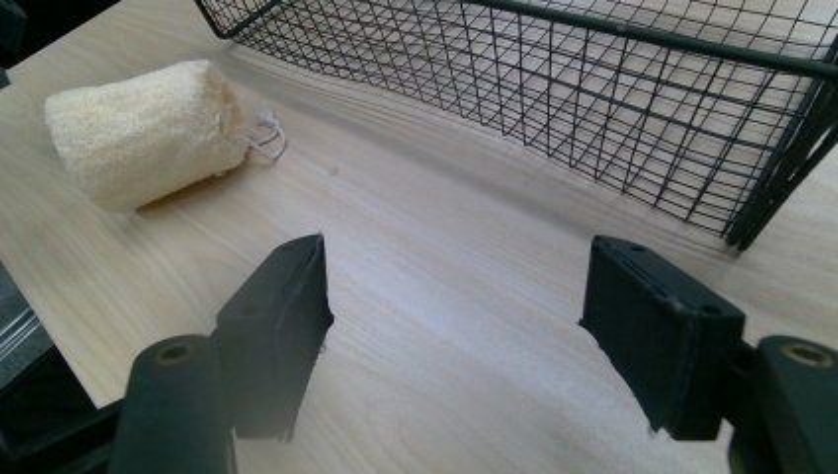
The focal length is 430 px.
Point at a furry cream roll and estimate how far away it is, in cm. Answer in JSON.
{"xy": [147, 131], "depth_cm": 20.6}
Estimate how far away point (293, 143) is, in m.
0.256
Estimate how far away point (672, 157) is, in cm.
19.3
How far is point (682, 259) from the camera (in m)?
0.166
